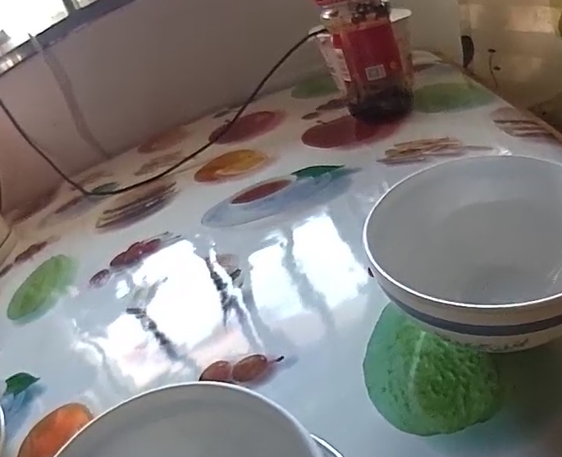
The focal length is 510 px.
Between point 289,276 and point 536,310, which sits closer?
point 536,310

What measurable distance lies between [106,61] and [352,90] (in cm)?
37.2

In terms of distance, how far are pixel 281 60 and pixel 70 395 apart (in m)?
0.521

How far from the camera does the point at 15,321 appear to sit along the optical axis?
41.4 cm

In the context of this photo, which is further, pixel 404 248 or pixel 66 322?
pixel 66 322

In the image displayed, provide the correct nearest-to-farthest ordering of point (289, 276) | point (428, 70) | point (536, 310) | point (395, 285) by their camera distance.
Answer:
point (536, 310) → point (395, 285) → point (289, 276) → point (428, 70)

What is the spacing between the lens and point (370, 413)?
0.210 m

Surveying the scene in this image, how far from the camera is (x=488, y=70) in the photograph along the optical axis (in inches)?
21.94

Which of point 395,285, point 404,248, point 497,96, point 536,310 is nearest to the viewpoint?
point 536,310

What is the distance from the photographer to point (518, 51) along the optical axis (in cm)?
51.5

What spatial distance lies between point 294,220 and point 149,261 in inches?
4.79

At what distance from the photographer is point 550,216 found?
0.216m

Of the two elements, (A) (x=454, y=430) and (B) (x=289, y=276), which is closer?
(A) (x=454, y=430)

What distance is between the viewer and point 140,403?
6.34 inches

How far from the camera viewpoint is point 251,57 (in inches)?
26.36

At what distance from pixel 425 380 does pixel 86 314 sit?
268mm

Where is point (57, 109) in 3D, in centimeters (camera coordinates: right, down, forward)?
(-32.3, -19.2, 68.3)

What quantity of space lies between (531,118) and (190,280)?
31.8cm

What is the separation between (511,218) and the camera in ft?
0.752

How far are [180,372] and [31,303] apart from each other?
9.13 inches

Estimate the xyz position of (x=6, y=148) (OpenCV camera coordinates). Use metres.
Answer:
(-0.419, -0.148, 0.697)

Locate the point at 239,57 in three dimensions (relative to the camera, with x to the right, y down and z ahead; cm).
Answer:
(-5.8, -24.0, 67.0)

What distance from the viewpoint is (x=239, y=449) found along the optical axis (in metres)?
0.147
